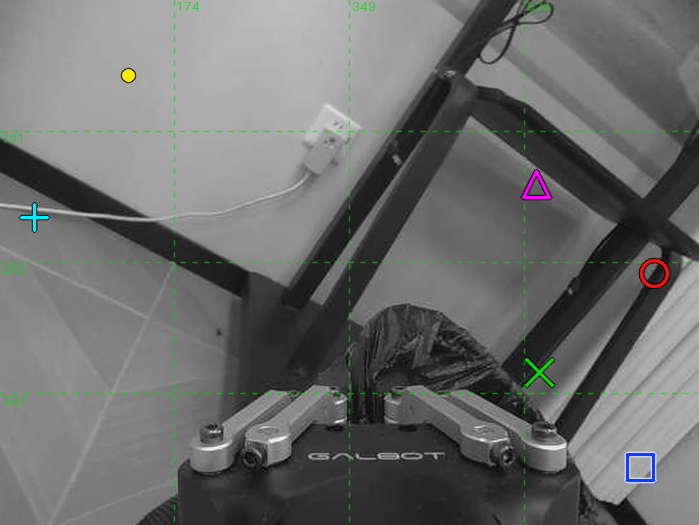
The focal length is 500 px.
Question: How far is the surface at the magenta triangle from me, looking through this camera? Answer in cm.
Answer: Maybe 108.0 cm.

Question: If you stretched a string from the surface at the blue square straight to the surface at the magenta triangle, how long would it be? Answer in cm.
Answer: Just about 75.2 cm.

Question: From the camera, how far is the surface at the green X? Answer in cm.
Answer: Looks like 115.6 cm.

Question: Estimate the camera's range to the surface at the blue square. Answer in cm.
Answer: It's 122.7 cm away.

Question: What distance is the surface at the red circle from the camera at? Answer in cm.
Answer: Estimated at 92.6 cm.

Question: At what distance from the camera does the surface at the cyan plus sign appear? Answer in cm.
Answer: It's roughly 86.2 cm from the lens.

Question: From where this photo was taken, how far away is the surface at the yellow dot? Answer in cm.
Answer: I'd estimate 88.9 cm.

